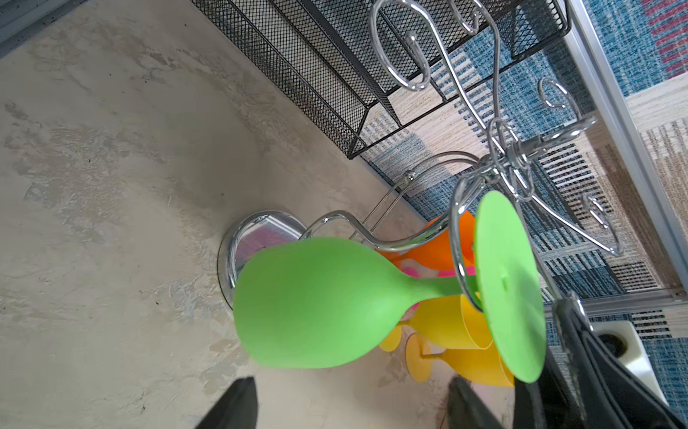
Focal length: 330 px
Would you say pixel (x=646, y=166) lies more than 90 cm from where the camera is? True or false?
false
I'd like to know the distance between pixel (x=646, y=166) and pixel (x=260, y=105).
58.8 cm
From this vantage point, how far off is pixel (x=260, y=105)?
51.1 cm
